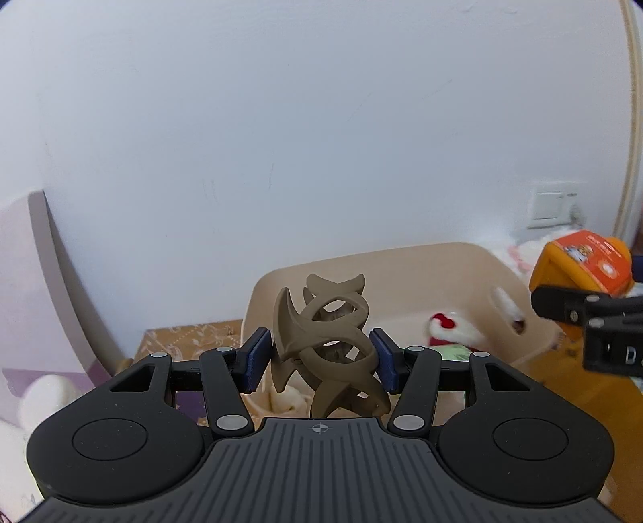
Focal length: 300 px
Relative to the camera, the point at [501, 375] sits at a depth of 8.1 cm.
Between the point at [230, 342] and the point at [501, 375], the distance is 39.7 cm.
The distance between the lens and the point at [183, 29] is 24.2 cm.
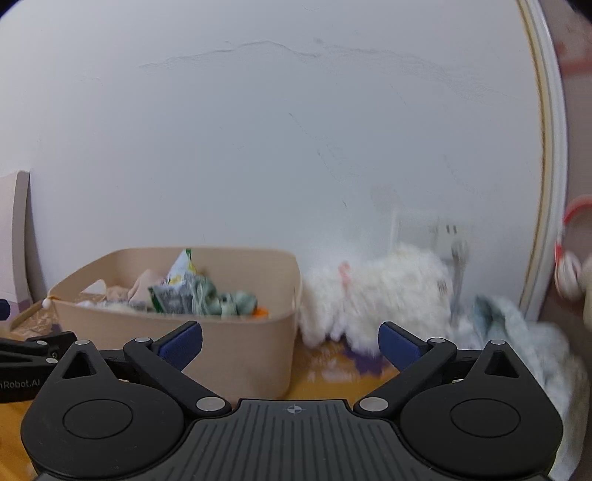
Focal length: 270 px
Relative to the camera, the point at [366, 355] sits at a depth of 32.7 cm.
Between the point at [366, 355] and the point at [152, 319], the distance is 25.5 cm.
The distance between the lens and the point at [472, 387] is 5.5 cm.
